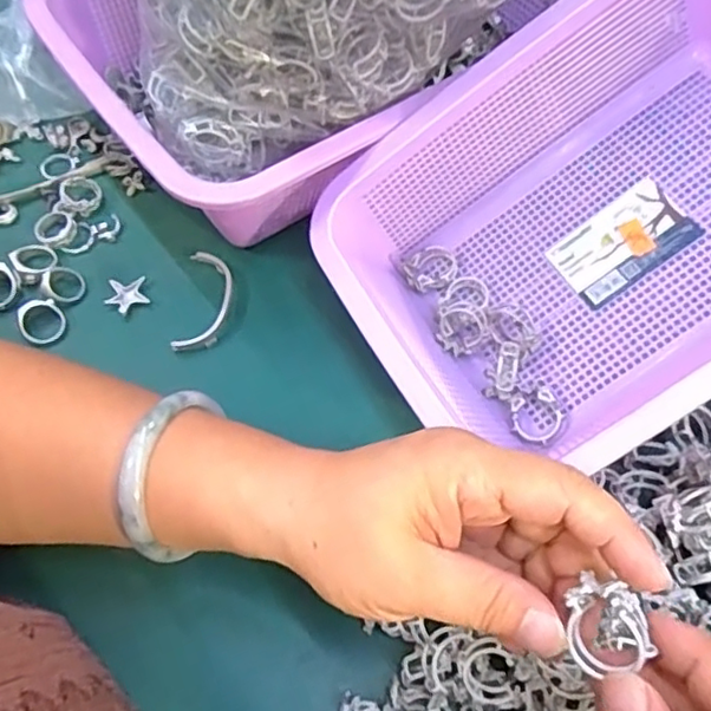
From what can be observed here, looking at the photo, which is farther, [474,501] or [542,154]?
[542,154]

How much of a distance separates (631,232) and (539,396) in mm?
102

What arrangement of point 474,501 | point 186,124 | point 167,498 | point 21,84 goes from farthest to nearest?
1. point 21,84
2. point 186,124
3. point 167,498
4. point 474,501

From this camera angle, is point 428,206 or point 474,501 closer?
point 474,501

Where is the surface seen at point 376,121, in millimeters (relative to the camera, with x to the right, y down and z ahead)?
(11, -120, 353)

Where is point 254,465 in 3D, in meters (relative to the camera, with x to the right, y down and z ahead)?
(-0.036, 0.040, 0.248)

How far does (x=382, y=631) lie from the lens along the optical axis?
0.988 feet

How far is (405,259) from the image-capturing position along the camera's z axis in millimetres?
394

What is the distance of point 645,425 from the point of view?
27.4cm

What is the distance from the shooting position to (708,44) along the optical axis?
37.7 cm

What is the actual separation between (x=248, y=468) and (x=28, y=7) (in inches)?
12.53

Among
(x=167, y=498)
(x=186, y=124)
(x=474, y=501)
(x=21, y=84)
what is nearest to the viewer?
(x=474, y=501)

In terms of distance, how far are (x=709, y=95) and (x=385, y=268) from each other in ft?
0.649

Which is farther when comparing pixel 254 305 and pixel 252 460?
pixel 254 305

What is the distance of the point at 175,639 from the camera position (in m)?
0.304

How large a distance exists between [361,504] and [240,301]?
19.9 centimetres

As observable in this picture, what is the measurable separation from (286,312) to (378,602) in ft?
0.664

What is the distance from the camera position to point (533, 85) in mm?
359

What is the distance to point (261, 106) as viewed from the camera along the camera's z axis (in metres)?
0.352

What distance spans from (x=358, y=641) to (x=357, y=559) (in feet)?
0.325

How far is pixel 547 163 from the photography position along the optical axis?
38.9 centimetres

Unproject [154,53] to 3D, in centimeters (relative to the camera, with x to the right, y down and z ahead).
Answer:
(-10.9, -16.4, 37.3)

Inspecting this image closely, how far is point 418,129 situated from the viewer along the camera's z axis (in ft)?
1.138
